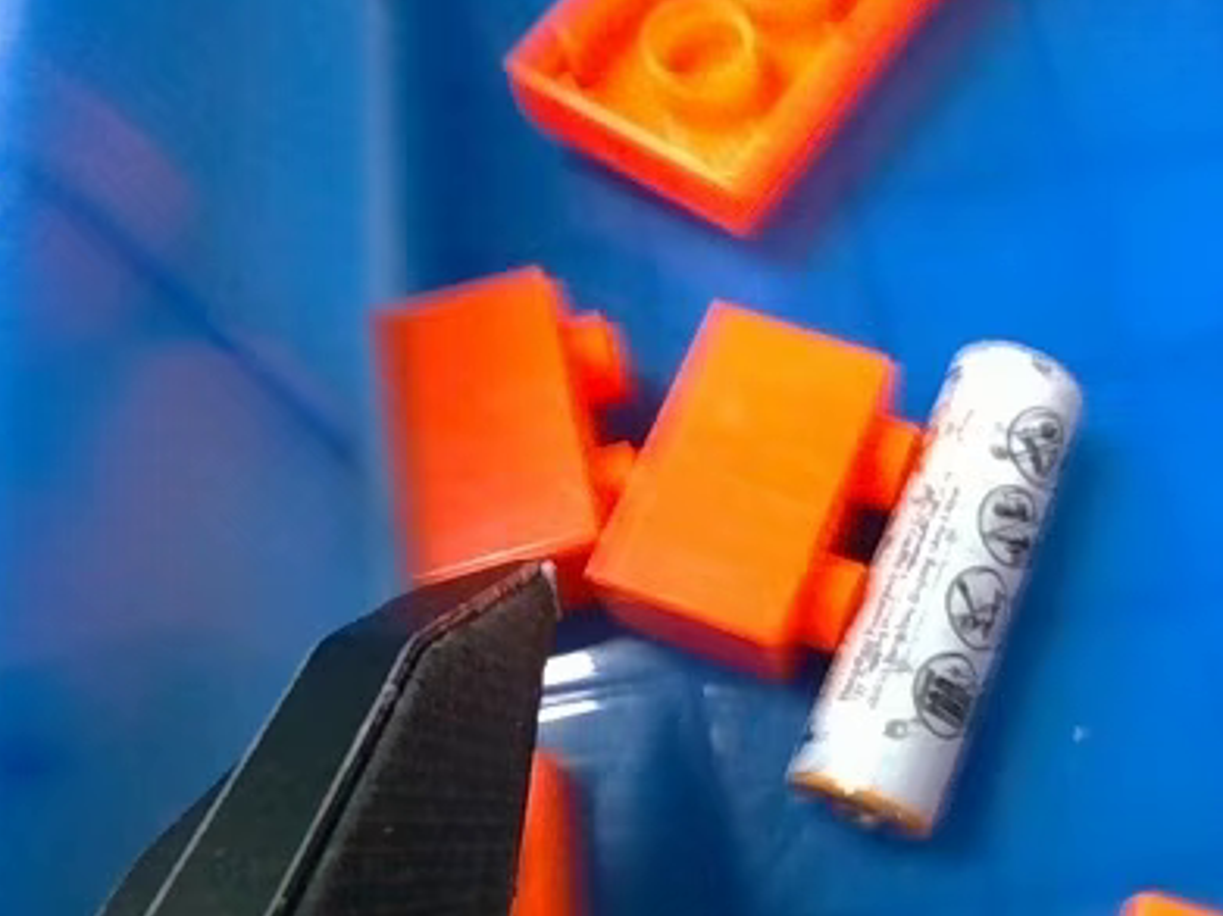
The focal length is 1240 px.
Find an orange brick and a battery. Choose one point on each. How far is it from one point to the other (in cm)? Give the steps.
Orange brick: at (777, 436), depth ≈ 11.8 cm
Battery: at (914, 664), depth ≈ 11.0 cm
Offset in the image plane ≈ 2.4 cm
Depth offset = 11.8 − 11.0 = 0.8 cm
Total distance = √(offset in the image plane² + depth offset²) = √(2.4² + 0.8²) = 2.5 cm
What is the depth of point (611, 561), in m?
0.113
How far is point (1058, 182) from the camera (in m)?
0.145
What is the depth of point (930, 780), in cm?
10.8
